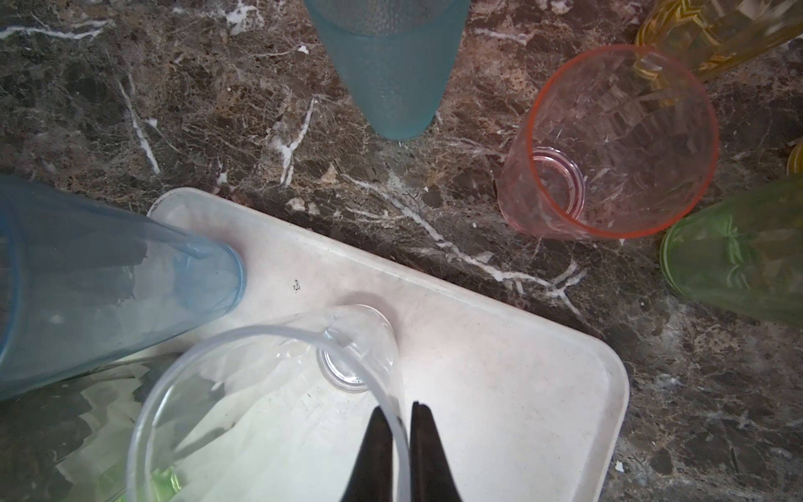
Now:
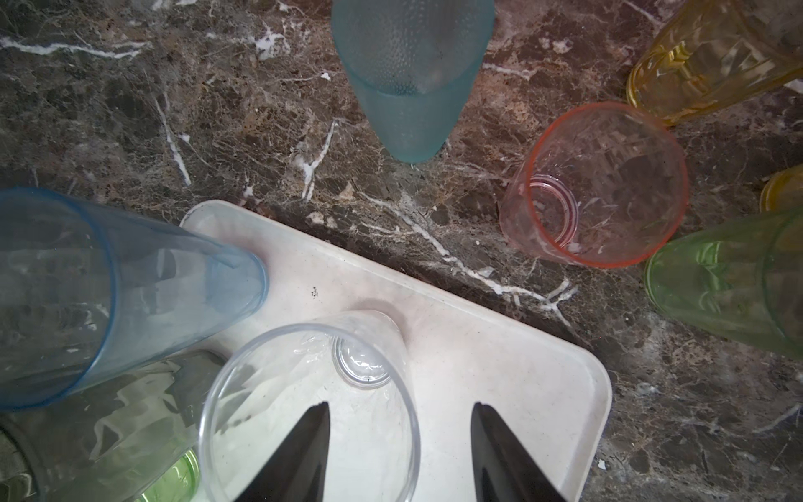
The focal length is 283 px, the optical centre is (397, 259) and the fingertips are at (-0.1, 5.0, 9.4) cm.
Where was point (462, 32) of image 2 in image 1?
out of view
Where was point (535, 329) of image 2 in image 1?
[541, 318]
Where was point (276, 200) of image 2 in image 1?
[252, 186]
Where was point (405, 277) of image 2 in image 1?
[395, 266]
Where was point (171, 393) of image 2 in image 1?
[137, 400]
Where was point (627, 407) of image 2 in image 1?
[646, 401]
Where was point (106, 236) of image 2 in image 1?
[14, 217]
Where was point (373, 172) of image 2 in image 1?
[358, 152]
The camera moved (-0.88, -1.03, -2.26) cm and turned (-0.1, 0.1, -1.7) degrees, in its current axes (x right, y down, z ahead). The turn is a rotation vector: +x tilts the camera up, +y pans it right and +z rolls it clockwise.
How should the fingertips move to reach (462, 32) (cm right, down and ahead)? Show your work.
Match in image 1: out of view, so can't triangulate
Depth by eye ≈ 13.5 cm
Right of the camera ≈ 3.1 cm
Down from the camera ≈ -10.2 cm
Offset = (right, down, depth) - fingertips = (3.1, -10.2, 13.5) - (-0.1, 5.0, 9.4) = (3.2, -15.2, 4.1) cm
Between the fingers? no
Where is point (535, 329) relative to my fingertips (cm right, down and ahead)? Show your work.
Match in image 1: (541, 318)
Lens distortion: small
With the camera's turn undone = (541, 318) rotated by (0.1, -0.1, 1.7) degrees = (539, 322)
Shift in y = 322 - 329 = -7 px, too small to triangulate
Depth by eye ≈ 22.4 cm
Right of the camera ≈ 11.0 cm
Down from the camera ≈ 5.2 cm
Offset = (right, down, depth) - fingertips = (11.0, 5.2, 22.4) - (-0.1, 5.0, 9.4) = (11.1, 0.2, 13.0) cm
Between the fingers? no
